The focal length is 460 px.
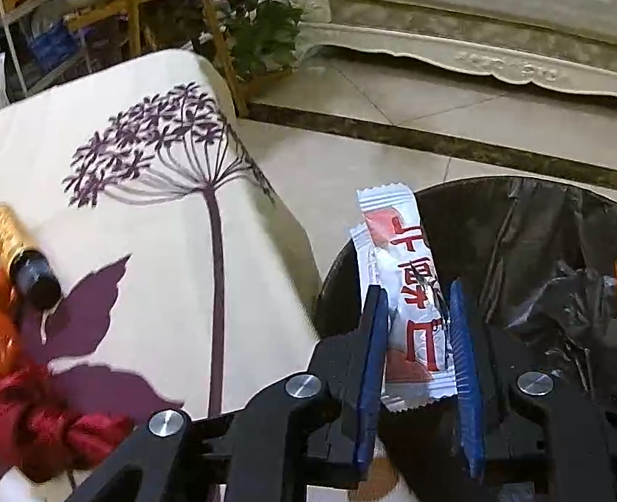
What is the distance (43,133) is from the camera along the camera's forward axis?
0.292 metres

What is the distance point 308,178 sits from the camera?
118.8cm

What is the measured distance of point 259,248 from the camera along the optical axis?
0.199 metres

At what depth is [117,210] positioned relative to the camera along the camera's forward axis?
22.5 centimetres

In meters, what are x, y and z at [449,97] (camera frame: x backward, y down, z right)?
(-1.378, -0.504, 0.457)

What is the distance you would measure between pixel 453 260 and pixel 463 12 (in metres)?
1.187

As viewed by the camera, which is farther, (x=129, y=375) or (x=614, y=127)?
(x=614, y=127)

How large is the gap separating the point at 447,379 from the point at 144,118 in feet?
0.835

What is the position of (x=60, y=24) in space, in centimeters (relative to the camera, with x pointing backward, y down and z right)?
(-113.3, -63.8, -82.2)

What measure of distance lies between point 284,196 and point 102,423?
103.5cm

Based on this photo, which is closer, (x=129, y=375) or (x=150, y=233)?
(x=129, y=375)

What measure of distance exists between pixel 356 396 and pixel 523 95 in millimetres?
1562

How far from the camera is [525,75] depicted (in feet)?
4.155

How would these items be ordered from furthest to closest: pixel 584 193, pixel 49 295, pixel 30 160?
pixel 584 193 > pixel 30 160 > pixel 49 295

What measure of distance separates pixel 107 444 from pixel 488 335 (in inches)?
4.75

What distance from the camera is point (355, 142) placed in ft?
4.176

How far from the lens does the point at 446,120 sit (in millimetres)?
1301

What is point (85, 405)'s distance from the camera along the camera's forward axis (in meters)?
0.156

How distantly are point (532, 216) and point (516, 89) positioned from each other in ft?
4.288

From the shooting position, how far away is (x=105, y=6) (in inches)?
37.22

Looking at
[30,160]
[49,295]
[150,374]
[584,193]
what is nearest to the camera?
[150,374]

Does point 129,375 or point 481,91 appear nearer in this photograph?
point 129,375

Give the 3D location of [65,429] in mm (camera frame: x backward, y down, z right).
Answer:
(-129, 61, -85)
